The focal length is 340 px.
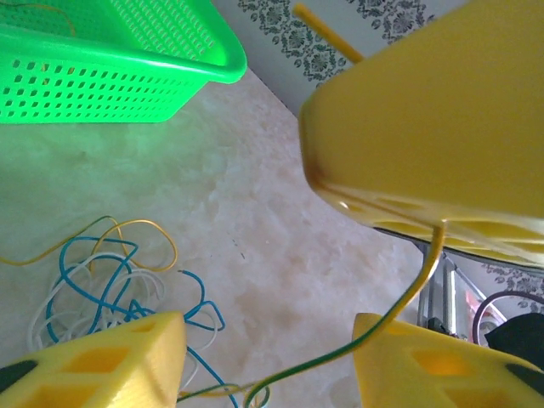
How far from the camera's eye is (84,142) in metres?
0.266

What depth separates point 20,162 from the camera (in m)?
0.223

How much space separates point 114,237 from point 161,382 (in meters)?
0.180

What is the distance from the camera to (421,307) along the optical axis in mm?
448

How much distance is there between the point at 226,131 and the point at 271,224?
0.440ft

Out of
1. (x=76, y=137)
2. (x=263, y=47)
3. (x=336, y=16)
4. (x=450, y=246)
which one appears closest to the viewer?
(x=450, y=246)

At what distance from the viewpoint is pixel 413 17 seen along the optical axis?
20.04 inches

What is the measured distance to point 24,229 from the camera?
0.656ft

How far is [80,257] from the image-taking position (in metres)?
0.211

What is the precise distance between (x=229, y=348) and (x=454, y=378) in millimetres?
201

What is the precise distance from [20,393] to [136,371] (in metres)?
0.018

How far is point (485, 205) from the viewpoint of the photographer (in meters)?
0.042

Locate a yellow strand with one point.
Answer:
(434, 251)

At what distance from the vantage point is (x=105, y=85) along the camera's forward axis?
0.231m

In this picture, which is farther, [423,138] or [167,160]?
[167,160]

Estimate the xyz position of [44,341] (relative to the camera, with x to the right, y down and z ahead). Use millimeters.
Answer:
(-117, 71, 174)

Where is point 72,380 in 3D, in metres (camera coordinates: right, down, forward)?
(-0.035, 0.031, 0.059)

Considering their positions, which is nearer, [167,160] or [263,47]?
[167,160]
